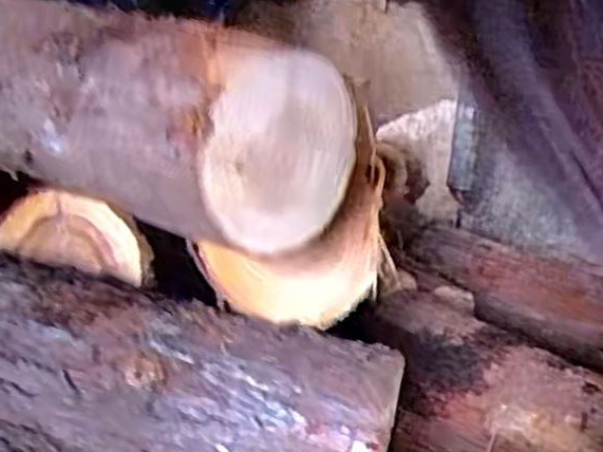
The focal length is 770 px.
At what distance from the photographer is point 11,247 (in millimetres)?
718

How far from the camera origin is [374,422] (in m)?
0.515

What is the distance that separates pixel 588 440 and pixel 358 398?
0.307 metres

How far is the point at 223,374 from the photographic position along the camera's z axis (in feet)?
1.750

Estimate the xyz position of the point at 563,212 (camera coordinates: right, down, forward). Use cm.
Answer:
(47.7, -2.4, 136.9)

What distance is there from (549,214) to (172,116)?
1.106 m

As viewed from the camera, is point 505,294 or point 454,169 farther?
point 454,169

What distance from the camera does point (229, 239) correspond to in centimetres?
44.9

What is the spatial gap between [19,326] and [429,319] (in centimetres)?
51.4

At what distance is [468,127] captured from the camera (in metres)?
1.468

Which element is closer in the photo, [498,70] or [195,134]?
[195,134]

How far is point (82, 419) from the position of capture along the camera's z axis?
550 millimetres

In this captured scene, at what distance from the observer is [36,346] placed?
54.9 centimetres

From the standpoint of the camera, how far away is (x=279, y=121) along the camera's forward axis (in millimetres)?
448

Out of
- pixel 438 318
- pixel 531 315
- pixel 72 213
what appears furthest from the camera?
pixel 531 315

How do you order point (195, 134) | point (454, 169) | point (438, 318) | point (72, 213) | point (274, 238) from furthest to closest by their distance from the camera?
point (454, 169) → point (438, 318) → point (72, 213) → point (274, 238) → point (195, 134)

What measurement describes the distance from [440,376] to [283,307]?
1.086ft

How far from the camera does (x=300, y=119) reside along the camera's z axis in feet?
1.516

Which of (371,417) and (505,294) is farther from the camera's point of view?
(505,294)

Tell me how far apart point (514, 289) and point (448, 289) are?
0.178 m

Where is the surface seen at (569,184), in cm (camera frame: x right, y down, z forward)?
(48.2, -7.5, 135.1)

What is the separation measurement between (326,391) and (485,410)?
13.10 inches

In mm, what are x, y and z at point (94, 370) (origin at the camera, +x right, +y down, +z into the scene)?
(-144, 101, 549)
